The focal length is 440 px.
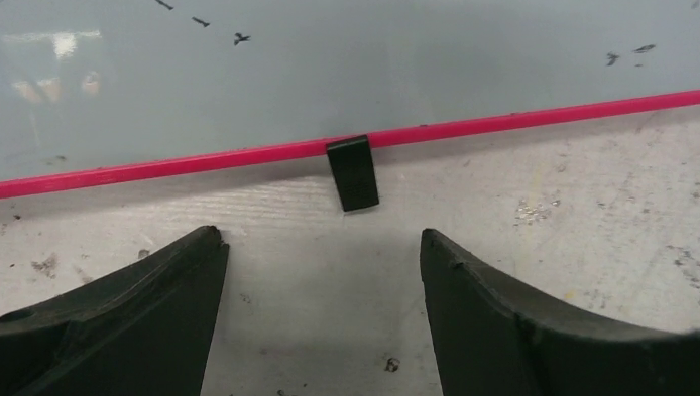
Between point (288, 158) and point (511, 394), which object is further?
point (288, 158)

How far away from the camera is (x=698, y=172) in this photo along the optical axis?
174 millimetres

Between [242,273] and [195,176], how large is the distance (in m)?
0.038

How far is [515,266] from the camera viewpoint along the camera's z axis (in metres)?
0.162

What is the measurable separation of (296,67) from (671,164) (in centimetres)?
15.0

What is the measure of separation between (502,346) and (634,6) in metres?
0.171

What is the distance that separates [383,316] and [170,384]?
2.99 inches

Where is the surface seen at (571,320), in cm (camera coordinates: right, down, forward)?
(3.6, 2.0, 7.3)

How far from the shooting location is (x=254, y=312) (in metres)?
0.151

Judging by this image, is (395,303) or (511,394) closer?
(511,394)

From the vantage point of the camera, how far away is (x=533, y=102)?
16.9 centimetres

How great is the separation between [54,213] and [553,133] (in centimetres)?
18.4

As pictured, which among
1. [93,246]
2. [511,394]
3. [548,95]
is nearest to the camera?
[511,394]

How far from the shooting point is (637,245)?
0.551ft

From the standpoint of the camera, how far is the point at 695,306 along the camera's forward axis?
168 millimetres

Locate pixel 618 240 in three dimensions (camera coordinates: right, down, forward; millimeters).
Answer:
(101, 16, 167)

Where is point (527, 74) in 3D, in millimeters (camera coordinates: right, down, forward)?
(69, -48, 170)

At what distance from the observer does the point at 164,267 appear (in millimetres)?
101

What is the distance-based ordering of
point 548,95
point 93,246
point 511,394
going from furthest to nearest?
1. point 548,95
2. point 93,246
3. point 511,394

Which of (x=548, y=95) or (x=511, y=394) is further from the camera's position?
(x=548, y=95)

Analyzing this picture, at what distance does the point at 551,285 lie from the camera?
0.534 ft

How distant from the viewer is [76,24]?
0.499 feet

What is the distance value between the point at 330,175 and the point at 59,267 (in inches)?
3.89
